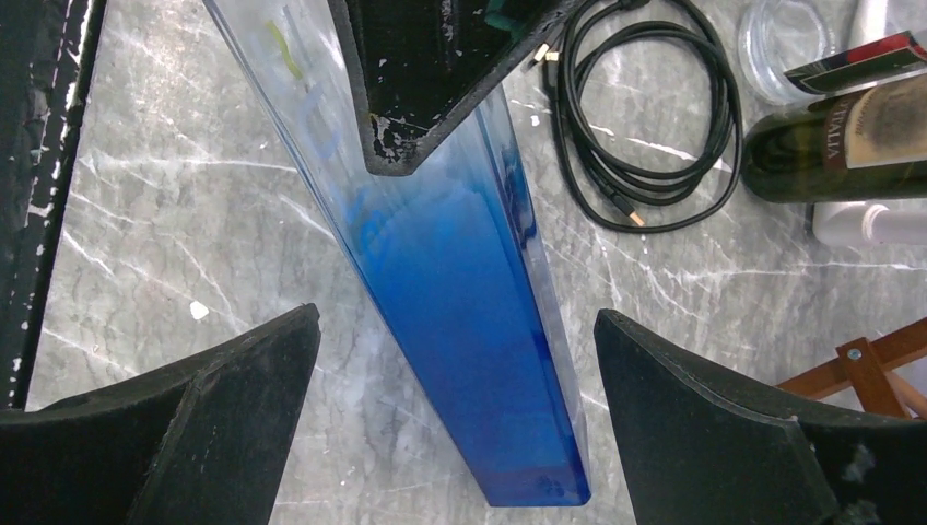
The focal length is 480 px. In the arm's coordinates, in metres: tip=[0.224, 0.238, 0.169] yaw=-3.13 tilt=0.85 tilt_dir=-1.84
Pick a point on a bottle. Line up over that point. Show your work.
Bottle: pixel (832, 152)
Spot straight below the gripper: (437, 309)
Error right in the picture ≈ 0.281 m
Error up in the picture ≈ 0.079 m
Picture right, in the arm's axes = (cos(yaw), sin(yaw)) = (cos(-3.13), sin(-3.13)) = (-1.000, -0.012)
Picture up, in the arm's axes = (-sin(yaw), cos(yaw)) = (0.012, -1.000)
Move = error right × picture right + error up × picture up = 0.281 × (-1.000, -0.012) + 0.079 × (0.012, -1.000) = (-0.280, -0.082) m
Goal = tip + move = (0.224, 0.238) + (-0.280, -0.082) = (-0.056, 0.156) m
Distance to move = √((-0.280)² + (-0.082)²) = 0.292 m
Already lined up (within 0.02 m)? 0.292 ≥ 0.02, so no
